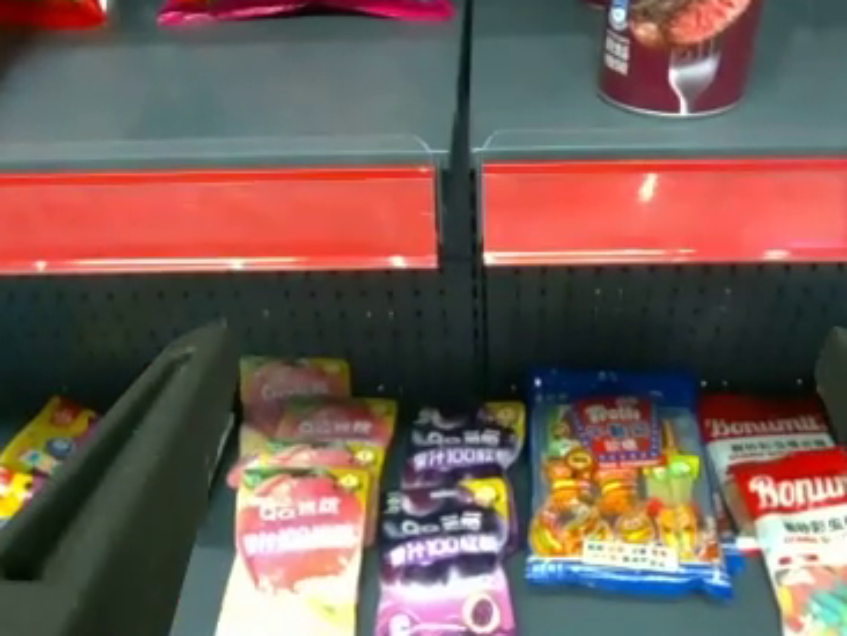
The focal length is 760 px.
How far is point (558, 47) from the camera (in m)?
0.39
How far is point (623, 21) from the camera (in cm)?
31.2
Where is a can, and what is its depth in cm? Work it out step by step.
Pixel: (686, 10)
Opposite edges: (604, 22), (754, 41)
Size in pixels = √((754 − 604)² + (41 − 22)²) = 151 px
Actual size ≈ 6.1 cm
Distance = focal length × actual size ÷ size in pixels = 760 × 6.1 ÷ 151 = 30.7 cm
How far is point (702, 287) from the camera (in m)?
0.70
